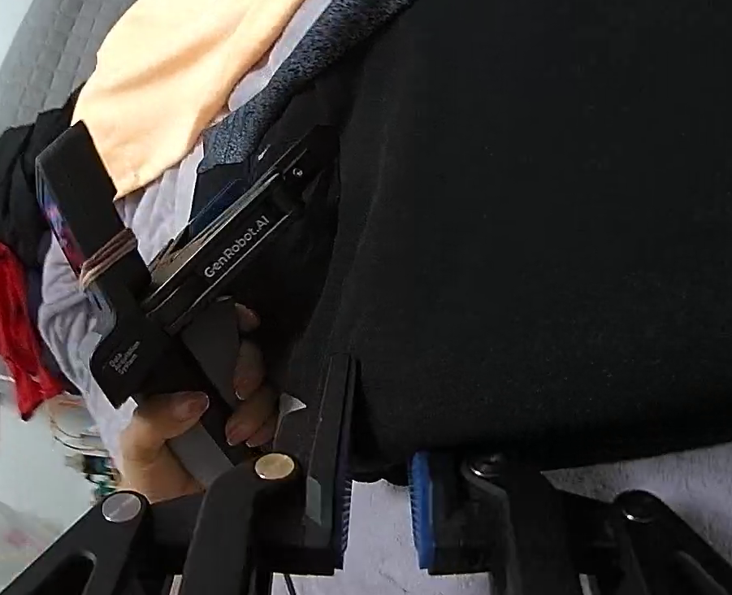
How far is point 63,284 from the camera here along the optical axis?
0.69 metres

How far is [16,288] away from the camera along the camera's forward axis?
0.80 meters

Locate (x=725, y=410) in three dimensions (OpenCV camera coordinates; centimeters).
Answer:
(6.2, 2.1, 6.9)

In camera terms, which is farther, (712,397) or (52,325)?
(52,325)

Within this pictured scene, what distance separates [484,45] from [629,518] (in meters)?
0.12

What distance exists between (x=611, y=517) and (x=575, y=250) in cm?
5.2

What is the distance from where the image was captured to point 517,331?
9.8 centimetres

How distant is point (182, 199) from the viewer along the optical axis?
48.2 centimetres

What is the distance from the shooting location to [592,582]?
69 millimetres

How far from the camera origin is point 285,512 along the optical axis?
7.7 cm

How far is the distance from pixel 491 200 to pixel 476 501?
68 mm

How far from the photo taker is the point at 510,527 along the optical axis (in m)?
0.07

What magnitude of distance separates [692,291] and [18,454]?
1554mm

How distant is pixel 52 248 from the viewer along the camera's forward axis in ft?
2.38

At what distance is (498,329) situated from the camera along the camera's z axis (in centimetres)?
10.1

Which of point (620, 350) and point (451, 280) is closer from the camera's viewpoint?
point (620, 350)

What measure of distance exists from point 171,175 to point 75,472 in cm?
113.3

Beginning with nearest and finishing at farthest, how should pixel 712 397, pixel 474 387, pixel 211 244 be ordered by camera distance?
pixel 712 397 < pixel 474 387 < pixel 211 244

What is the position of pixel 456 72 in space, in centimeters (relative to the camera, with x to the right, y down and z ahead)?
(2.6, -6.4, 13.2)

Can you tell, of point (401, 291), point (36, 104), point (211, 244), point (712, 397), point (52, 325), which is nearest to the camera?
point (712, 397)

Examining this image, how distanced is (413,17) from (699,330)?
0.14 metres

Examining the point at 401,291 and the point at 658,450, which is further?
the point at 401,291

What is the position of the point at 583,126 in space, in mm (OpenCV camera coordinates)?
(48, -37, 98)
